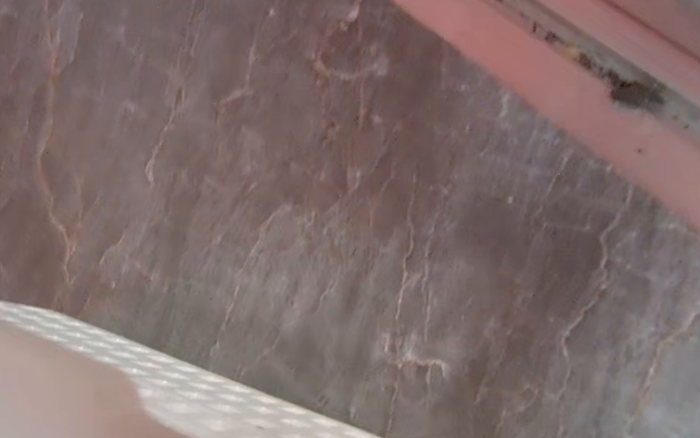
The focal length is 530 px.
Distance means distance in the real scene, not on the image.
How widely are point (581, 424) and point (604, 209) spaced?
0.179 ft

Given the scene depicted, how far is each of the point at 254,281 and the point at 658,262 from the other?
129 millimetres

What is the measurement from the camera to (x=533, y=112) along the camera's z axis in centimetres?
14.4

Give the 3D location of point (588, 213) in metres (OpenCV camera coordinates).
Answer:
(0.063, -0.002, 0.133)

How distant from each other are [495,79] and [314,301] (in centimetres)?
8.6

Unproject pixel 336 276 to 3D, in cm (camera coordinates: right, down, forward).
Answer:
(-0.3, 1.8, 17.4)

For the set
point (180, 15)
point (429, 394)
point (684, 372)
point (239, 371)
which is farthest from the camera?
point (180, 15)

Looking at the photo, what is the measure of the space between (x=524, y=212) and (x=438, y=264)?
2.9 cm

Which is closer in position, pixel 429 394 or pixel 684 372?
pixel 684 372

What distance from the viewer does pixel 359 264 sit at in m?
0.170

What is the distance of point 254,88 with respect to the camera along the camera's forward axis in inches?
7.67

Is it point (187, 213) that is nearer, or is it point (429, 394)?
point (429, 394)

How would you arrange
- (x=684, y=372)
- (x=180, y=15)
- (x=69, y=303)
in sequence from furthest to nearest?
1. (x=69, y=303)
2. (x=180, y=15)
3. (x=684, y=372)

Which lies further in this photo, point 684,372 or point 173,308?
point 173,308

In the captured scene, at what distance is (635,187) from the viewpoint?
0.134m

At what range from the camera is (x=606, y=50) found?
15.4 centimetres

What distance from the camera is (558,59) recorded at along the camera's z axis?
0.521 ft

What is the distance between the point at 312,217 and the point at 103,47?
0.113 m

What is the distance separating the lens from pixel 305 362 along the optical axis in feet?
0.589

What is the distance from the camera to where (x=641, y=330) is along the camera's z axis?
0.124 meters

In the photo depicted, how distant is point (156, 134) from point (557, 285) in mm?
155

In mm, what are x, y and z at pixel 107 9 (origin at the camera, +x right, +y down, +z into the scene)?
(-88, -73, 234)

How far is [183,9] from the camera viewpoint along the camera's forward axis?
213mm
